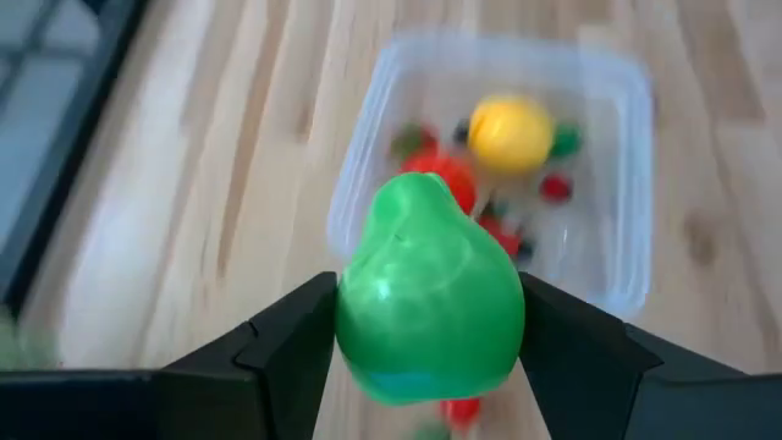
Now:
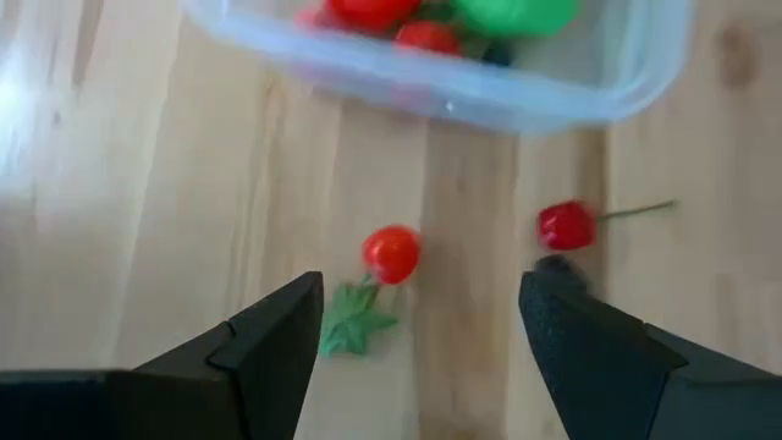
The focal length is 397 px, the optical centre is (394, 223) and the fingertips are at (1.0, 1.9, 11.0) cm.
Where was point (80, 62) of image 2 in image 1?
[223, 253]
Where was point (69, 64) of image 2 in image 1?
[215, 254]
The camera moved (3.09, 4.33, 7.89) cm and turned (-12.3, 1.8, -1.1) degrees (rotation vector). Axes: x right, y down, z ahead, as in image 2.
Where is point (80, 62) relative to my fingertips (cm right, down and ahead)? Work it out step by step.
Match in image 1: (223, 253)
Lens distortion: small
With the camera's turn undone = (223, 253) rotated by (12.3, -1.8, 1.1) degrees = (207, 164)
Parallax in x = 207 - 80 = 127 px
Pixels from centre = 207 - 394 = -187 px
Depth = (focal length * move right - pixels from centre * move ahead) / parallax = (397 * 3.09 - (-187) * 7.89) / 127 = (1226.73 - (-1475.43)) / 127 = 2702.16 / 127 = 21.3 cm
Right of the camera ~ -17.1 cm
Down from the camera ~ -8.8 cm
Offset = (right, down, depth) - fingertips = (-17.1, -8.8, 21.3) - (1.0, 1.9, 11.0) = (-18.1, -10.7, 10.3) cm
Between the fingers? no
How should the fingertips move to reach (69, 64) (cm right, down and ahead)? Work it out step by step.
Match in image 1: (215, 254)
Lens distortion: small
With the camera's turn undone = (215, 254) rotated by (12.3, -1.8, 1.1) degrees = (199, 165)
Parallax in x = 199 - 69 = 130 px
Pixels from centre = 199 - 394 = -195 px
Depth = (focal length * move right - pixels from centre * move ahead) / parallax = (397 * 3.09 - (-195) * 7.89) / 130 = (1226.73 - (-1538.55)) / 130 = 2765.28 / 130 = 21.3 cm
Right of the camera ~ -17.7 cm
Down from the camera ~ -8.7 cm
Offset = (right, down, depth) - fingertips = (-17.7, -8.7, 21.3) - (1.0, 1.9, 11.0) = (-18.7, -10.6, 10.3) cm
Between the fingers? no
